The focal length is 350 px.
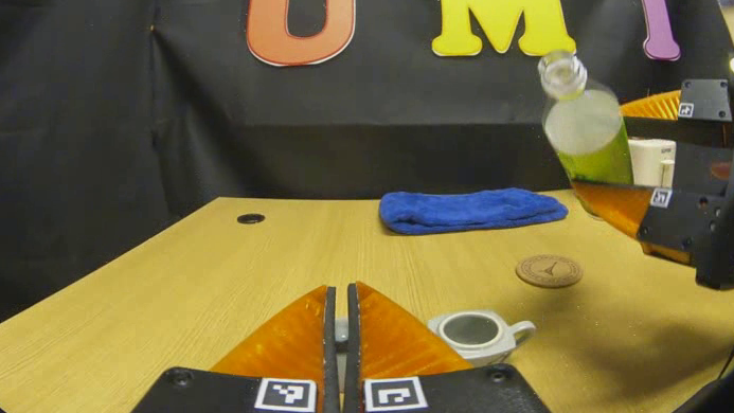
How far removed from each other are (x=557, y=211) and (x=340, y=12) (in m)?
0.645

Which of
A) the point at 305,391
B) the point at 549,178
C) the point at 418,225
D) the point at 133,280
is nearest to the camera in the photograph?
the point at 305,391

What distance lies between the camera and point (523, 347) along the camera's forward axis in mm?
252

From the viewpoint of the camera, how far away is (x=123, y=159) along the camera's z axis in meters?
0.644

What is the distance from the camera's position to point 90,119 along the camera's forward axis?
0.544 meters

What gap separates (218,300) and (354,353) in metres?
0.295

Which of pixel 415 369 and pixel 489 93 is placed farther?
pixel 489 93

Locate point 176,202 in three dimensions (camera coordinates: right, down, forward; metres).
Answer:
(-0.492, 0.006, 0.784)

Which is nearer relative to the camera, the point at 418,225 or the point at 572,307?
the point at 572,307

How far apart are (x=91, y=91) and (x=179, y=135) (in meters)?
0.265

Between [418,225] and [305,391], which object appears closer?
[305,391]

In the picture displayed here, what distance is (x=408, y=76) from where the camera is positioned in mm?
647

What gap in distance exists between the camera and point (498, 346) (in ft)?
0.623

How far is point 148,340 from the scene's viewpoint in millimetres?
245

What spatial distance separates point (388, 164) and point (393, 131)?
3.14 inches

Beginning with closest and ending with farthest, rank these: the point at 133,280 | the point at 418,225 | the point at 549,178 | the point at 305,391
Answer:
the point at 305,391 → the point at 133,280 → the point at 418,225 → the point at 549,178

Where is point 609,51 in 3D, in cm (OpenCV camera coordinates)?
(55.4, -35.0, 53.3)

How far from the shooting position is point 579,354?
0.224 metres

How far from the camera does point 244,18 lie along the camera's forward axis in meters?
0.651

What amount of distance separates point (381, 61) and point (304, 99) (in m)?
0.191

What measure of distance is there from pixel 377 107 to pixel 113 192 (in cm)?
65.1

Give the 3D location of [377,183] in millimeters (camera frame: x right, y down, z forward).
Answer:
(23, -55, 728)

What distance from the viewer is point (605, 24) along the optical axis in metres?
0.513
